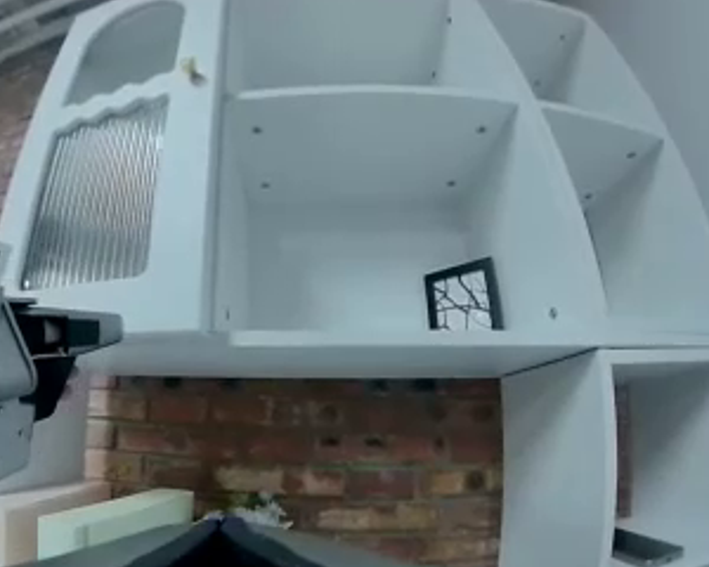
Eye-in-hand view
1. Not the pixel distance, the real one: how far is the point at (5,395) from the point at (34,100)?
122.5 cm
2. Tell me the distance from the camera to the point at (291,421).
56.8 cm
3. Estimate the distance from the camera to the point at (249,27).
60.3 cm
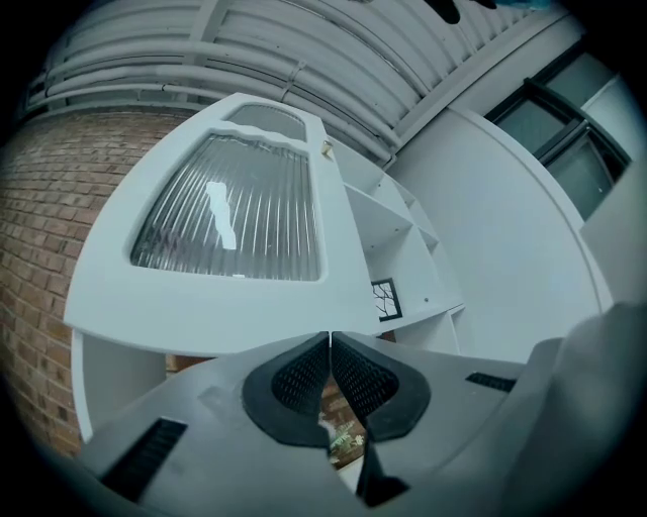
4. Not the pixel distance, the real one: how far is the point at (326,171) from the point at (351,228)?
11.2 cm
5. Tell me the distance from the camera to the point at (351,228).
18.0 cm
6. Estimate the distance from the camera to the point at (326,171).
21.9 cm
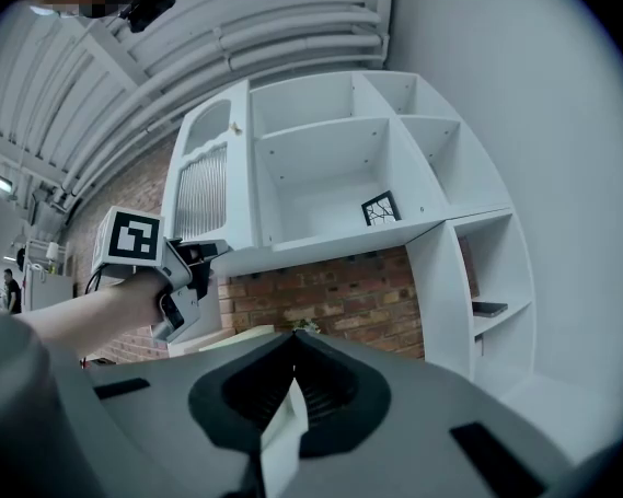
7. Not the pixel distance, the real one: how far is the point at (146,244) from the point at (346,255)?
52.6 cm
8. Tell me the distance from the camera to the point at (375,281).
58.0 cm
9. Estimate the distance from the camera to the point at (397,361).
6.6 cm
